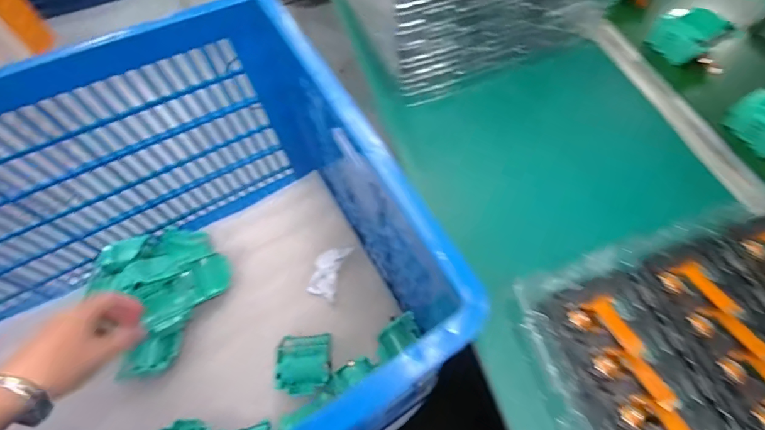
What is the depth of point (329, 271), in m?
0.656
